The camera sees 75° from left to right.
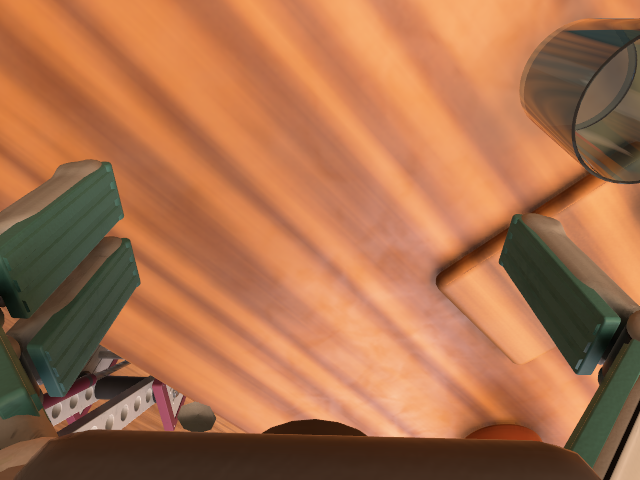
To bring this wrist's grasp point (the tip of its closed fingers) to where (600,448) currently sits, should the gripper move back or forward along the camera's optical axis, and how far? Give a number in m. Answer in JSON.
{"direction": "back", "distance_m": 0.070}

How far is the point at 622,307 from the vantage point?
92mm

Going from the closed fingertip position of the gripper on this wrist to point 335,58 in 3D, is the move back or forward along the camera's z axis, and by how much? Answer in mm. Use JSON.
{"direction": "forward", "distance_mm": 110}

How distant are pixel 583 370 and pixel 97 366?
130.9 centimetres

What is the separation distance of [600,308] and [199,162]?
24.6 cm

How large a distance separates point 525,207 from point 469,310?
0.283 ft

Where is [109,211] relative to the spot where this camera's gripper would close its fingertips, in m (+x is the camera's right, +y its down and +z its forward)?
(-0.061, -0.006, -0.012)

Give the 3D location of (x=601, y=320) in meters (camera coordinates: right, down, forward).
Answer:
(0.061, 0.017, 0.089)

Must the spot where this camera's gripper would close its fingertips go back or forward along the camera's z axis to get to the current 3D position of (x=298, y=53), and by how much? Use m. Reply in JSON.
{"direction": "forward", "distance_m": 0.109}

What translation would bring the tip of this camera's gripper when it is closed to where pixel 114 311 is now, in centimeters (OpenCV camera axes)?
(-6.1, 2.4, -0.8)

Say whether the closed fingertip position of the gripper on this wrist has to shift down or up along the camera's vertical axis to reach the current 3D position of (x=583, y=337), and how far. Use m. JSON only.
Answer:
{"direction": "down", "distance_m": 0.025}

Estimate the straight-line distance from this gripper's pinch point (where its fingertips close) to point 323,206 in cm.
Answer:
16.2

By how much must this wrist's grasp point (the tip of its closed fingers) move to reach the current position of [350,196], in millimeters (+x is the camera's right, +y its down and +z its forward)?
(22, -28, 156)

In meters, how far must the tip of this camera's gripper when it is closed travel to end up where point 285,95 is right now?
0.151

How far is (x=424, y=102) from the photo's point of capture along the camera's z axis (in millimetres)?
254

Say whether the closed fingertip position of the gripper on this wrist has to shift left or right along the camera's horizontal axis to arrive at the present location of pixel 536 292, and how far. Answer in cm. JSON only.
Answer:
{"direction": "right", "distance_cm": 6.1}

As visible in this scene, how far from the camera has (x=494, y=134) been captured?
0.263m

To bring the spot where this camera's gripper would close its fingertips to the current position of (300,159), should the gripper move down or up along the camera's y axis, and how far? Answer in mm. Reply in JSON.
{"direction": "up", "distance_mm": 51}

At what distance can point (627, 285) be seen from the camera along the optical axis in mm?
299

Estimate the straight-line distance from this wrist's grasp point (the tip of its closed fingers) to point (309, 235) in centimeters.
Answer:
17.4
